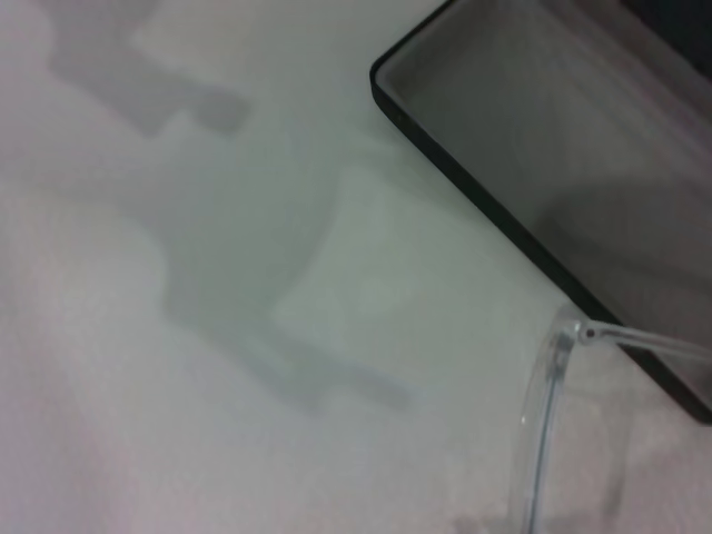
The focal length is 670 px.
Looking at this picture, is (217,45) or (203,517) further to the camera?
(217,45)

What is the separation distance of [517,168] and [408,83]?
0.049 meters

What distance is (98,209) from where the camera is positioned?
9.55 inches

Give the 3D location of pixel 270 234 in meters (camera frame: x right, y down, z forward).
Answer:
(-0.033, -0.012, 0.236)

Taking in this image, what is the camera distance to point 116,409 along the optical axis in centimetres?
22.4

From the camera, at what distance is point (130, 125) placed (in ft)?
0.821

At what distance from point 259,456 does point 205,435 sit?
0.019m

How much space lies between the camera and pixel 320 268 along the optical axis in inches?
9.13

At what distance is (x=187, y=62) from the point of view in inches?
10.05

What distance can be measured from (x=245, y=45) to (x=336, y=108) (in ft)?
0.145

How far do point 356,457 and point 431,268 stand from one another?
0.067 m

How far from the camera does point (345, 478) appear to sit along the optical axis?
214mm

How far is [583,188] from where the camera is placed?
227mm

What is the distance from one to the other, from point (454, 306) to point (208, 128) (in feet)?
0.363

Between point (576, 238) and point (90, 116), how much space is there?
0.180m

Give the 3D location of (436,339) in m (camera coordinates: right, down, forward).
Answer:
(0.024, 0.024, 0.223)

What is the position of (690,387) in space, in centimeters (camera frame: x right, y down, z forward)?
(10.1, 3.7, 21.1)

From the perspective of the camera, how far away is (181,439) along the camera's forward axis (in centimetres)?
22.0

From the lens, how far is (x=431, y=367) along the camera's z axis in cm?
22.1
